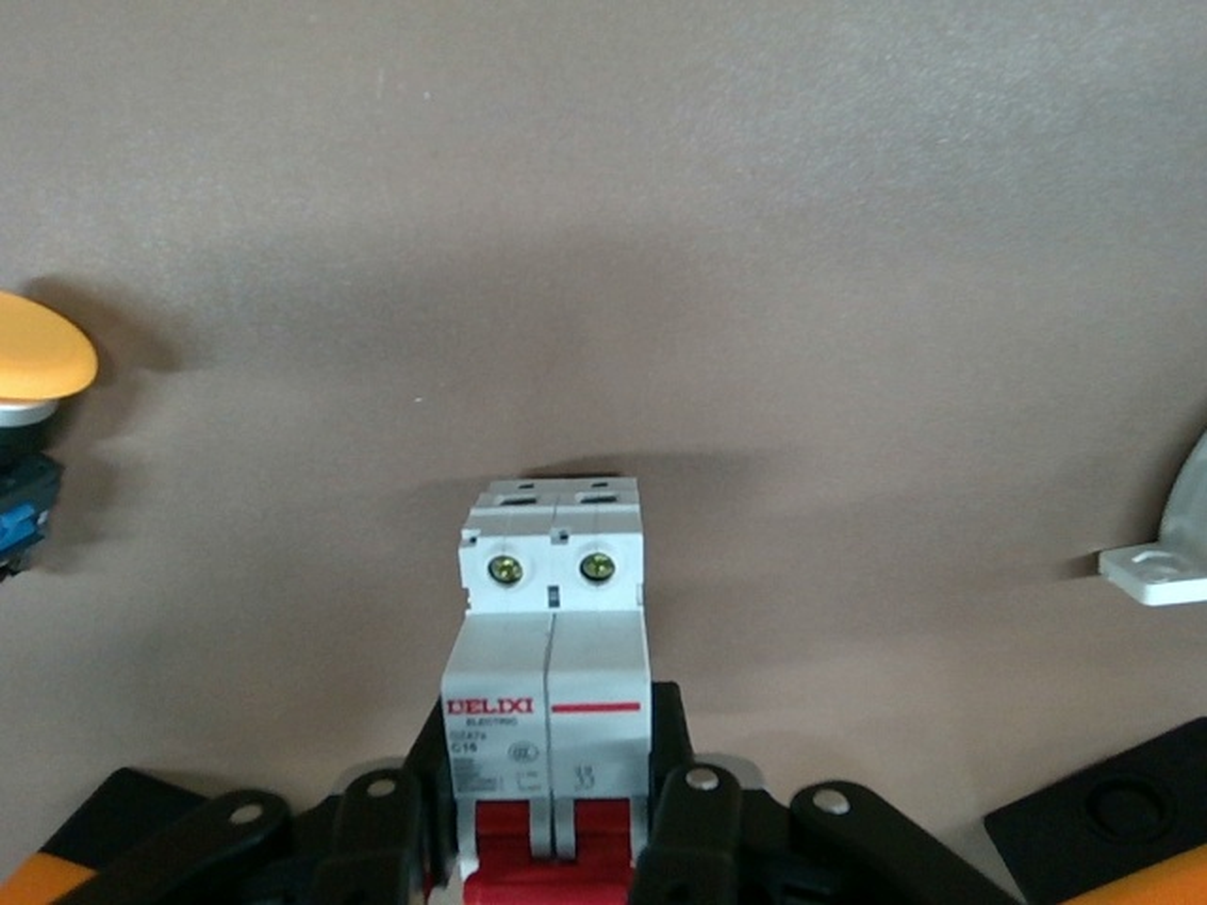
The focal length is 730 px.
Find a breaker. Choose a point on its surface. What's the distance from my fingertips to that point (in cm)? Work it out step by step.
Where the fingertips would meet: pixel (559, 721), depth ≈ 16.4 cm
Breaker: pixel (547, 677), depth ≈ 12.6 cm
Forward = object depth − fingertip depth = 12.6 − 16.4 = -3.8 cm
Right of the fingertips ≈ 0.0 cm
Down from the fingertips ≈ -2.1 cm
Straight-line distance = √(forward² + right² + down²) = √((-3.8)² + 0.0² + (-2.1)²) = 4.3 cm
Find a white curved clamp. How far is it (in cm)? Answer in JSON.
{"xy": [1162, 574], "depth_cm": 17.6}
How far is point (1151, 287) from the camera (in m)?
0.17
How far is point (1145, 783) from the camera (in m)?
0.20
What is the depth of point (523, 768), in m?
0.13
